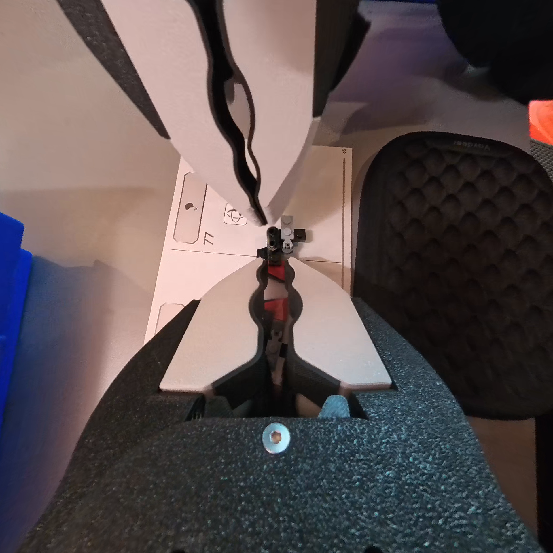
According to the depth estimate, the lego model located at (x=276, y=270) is 149 mm from the camera.
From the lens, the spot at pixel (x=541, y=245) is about 142 mm away.
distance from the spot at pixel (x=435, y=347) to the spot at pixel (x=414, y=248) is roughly 58 mm
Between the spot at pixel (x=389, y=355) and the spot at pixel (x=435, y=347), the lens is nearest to the spot at pixel (x=389, y=355).
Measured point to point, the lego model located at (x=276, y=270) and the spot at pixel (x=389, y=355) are 90 mm apart.
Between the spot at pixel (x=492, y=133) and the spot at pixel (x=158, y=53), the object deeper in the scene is the spot at pixel (x=492, y=133).
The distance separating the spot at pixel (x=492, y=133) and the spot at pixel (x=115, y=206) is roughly 293 mm.
